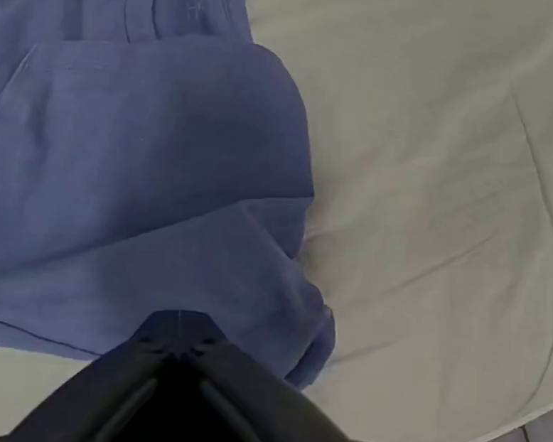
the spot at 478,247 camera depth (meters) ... 0.219
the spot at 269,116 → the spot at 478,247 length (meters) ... 0.140
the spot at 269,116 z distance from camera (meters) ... 0.209
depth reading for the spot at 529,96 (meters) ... 0.257
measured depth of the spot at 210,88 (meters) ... 0.207
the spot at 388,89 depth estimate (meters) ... 0.237
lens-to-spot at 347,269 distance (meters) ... 0.204
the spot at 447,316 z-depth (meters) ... 0.207
